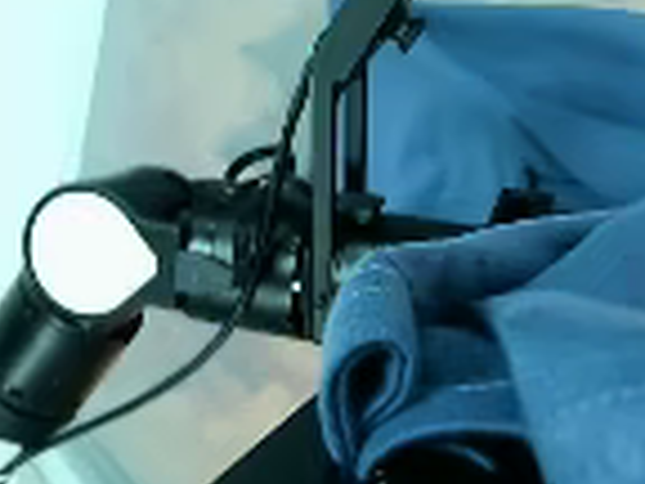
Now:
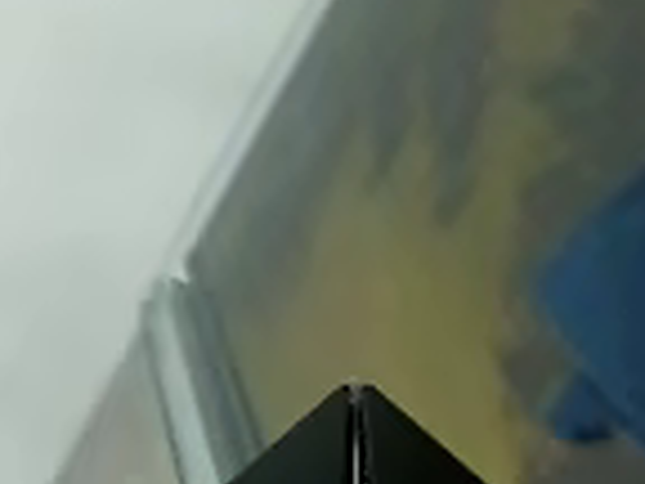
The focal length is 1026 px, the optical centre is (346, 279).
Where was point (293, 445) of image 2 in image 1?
on the gripper
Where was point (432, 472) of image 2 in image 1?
on the gripper
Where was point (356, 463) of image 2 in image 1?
on the gripper
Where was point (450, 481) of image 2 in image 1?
on the gripper
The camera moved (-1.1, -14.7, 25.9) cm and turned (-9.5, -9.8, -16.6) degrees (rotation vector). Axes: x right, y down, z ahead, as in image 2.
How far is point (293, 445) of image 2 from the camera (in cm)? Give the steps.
Match in image 1: it moves with the camera, so can't triangulate
Depth ≈ 16.6 cm
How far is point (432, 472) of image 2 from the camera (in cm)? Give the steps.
Match in image 1: it moves with the camera, so can't triangulate
Depth ≈ 15.5 cm
